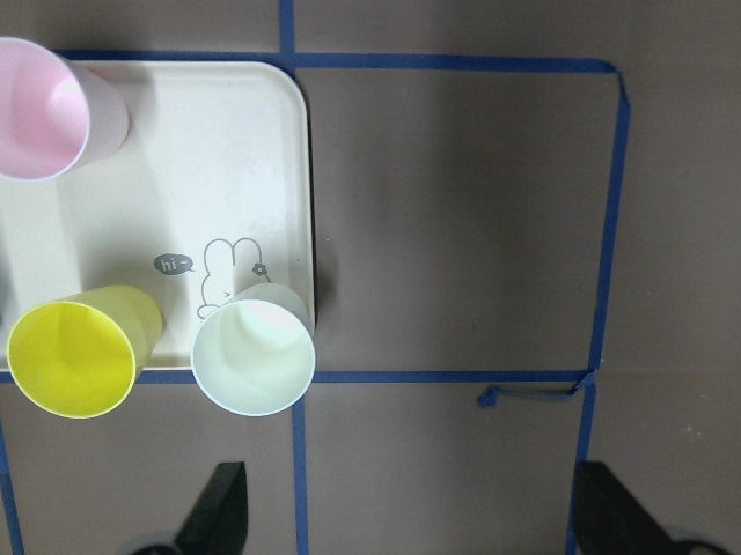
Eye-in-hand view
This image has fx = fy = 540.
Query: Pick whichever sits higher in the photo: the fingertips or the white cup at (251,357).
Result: The white cup at (251,357) is higher in the photo.
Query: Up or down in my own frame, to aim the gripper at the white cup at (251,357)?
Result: For pointing at the white cup at (251,357), the required vertical shift in gripper coordinates is down.
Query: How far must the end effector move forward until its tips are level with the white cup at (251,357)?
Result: The white cup at (251,357): 234 mm.
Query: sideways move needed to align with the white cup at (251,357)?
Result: About 104 mm to the left, I think.
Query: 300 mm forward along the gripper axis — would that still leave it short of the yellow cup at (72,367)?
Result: No
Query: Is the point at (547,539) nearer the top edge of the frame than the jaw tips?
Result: No.
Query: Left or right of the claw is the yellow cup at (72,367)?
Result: Left, that's it.
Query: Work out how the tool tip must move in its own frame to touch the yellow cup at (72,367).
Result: You'd move 218 mm to the left, 25 mm down and 200 mm forward.
